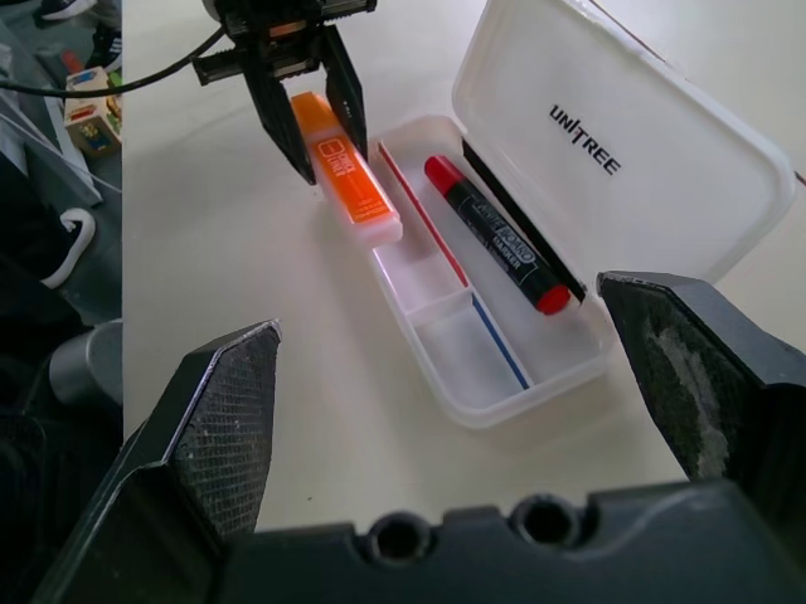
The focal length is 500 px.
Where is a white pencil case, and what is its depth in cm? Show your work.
Location: (656, 162)
Endpoints: (420, 364), (669, 69)
Span in pixels = √((669 - 420)² + (364 - 69)²) = 386 px
Actual span ≈ 16.4 cm
Distance from the camera = focal length · actual span / span in pixels = 500 · 16.4 / 386 = 21.2 cm
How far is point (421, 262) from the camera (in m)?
0.28
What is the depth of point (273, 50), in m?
0.25
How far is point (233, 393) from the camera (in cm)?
7.9
